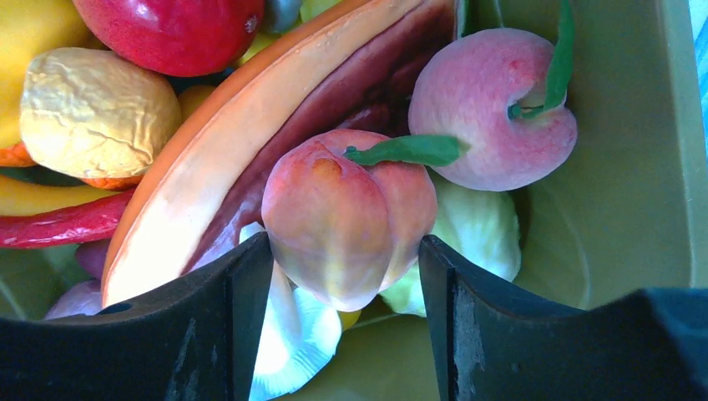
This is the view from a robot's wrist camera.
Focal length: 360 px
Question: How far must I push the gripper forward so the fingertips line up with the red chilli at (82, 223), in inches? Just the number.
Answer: 1.6

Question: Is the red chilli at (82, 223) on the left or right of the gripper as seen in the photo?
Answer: left

